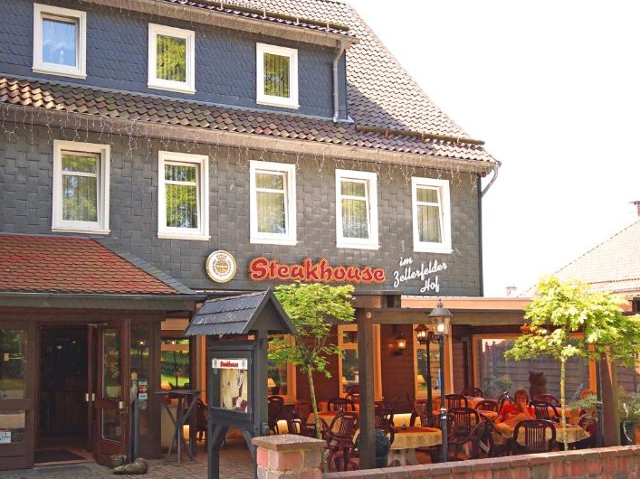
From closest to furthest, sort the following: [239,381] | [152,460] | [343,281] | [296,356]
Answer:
[239,381], [296,356], [152,460], [343,281]

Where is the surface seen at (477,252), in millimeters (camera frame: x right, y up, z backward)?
(3418, -288, -17473)

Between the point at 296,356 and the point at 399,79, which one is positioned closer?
the point at 296,356

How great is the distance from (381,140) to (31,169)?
6947 mm

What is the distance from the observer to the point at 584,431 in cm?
1216

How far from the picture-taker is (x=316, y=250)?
15.7 metres

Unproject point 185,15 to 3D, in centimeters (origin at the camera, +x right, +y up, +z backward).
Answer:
(-258, 429, -1523)

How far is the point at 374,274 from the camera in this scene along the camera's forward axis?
1611 cm

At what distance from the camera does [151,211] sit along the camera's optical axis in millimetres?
14185

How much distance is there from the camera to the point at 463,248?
57.0ft

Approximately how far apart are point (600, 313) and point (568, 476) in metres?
2.36

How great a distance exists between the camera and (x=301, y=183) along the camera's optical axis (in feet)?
51.6

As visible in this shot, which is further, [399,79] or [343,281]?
[399,79]

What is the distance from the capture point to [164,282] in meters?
12.9

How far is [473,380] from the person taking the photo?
1913cm

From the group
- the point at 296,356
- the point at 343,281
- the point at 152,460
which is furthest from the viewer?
the point at 343,281

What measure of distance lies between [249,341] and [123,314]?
5419mm

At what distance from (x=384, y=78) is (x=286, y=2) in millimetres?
2868

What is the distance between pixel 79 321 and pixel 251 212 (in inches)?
154

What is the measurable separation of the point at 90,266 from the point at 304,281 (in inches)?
172

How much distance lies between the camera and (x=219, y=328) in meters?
8.44

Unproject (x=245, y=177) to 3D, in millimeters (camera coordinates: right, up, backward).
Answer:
(-1420, 1184, -15183)

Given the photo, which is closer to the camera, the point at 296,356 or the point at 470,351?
the point at 296,356
